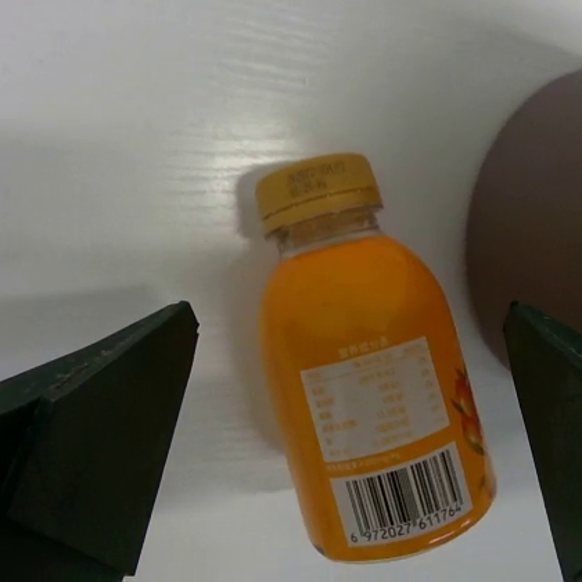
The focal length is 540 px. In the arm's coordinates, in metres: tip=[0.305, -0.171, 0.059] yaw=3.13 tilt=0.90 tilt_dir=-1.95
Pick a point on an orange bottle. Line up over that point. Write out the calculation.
Orange bottle: at (369, 381)
Spot straight below the gripper: (347, 317)
Error right in the picture ≈ 0.004 m
Error up in the picture ≈ -0.018 m
Picture right, in the arm's axes = (cos(yaw), sin(yaw)) = (cos(3.13), sin(3.13)) = (-1.000, 0.012)
Picture up, in the arm's axes = (-sin(yaw), cos(yaw)) = (-0.012, -1.000)
Move = error right × picture right + error up × picture up = 0.004 × (-1.000, 0.012) + (-0.018) × (-0.012, -1.000) = (-0.004, 0.018) m
Goal = tip + move = (0.305, -0.171) + (-0.004, 0.018) = (0.301, -0.153) m
Distance to move = √((-0.004)² + 0.018²) = 0.018 m
Lined up before moving (within 0.02 m)? 0.018 < 0.02, so yes
